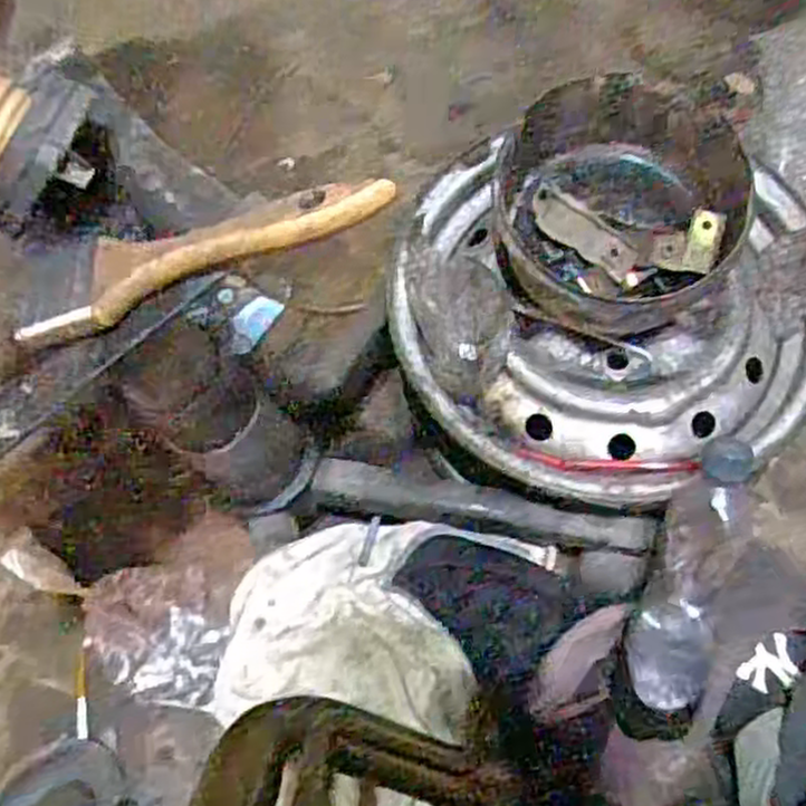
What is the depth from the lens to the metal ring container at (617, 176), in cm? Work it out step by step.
Opposite edges: (622, 72), (622, 338)
Real size parallel to the image plane ≈ 21.2 cm
Apparent size = 338 - 72 = 266 px
Focal length ≈ 860 px
Depth = focal length × real size / apparent size = 860 × 21.2 / 266 = 68.5 cm
